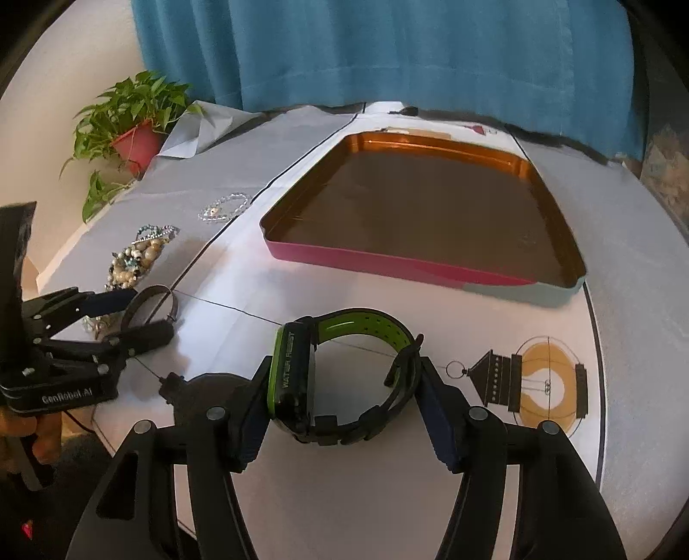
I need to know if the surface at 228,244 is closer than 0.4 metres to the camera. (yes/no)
yes
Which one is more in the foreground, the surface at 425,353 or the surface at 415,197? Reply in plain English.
Of the surface at 425,353 and the surface at 415,197, the shallower in depth is the surface at 425,353.
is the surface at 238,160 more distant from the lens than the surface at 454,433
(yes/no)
yes
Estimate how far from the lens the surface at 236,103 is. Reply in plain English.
The surface at 236,103 has a depth from the camera of 0.526 metres.
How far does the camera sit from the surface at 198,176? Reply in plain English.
In this image, the depth of the surface at 198,176 is roughly 0.375 metres.
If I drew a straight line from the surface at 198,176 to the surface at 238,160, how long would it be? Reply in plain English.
The distance separating the surface at 198,176 and the surface at 238,160 is roughly 0.078 metres.
